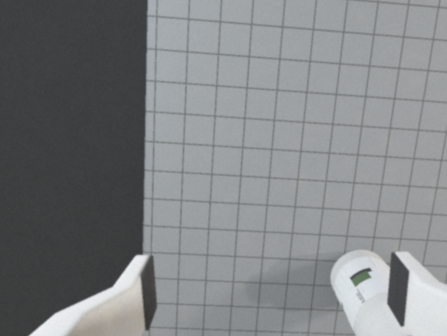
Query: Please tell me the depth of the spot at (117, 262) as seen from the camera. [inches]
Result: Roughly 43.2 in from the viewpoint.
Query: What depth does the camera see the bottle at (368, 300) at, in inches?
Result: The depth is 11.4 in.
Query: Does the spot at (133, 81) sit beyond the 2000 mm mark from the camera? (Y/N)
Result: N.
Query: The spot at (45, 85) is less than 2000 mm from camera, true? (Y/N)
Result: Y.
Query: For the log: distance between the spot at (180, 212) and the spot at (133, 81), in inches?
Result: Around 27.7 in, point to point.
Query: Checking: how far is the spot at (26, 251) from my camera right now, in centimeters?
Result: Approximately 109.3 cm.
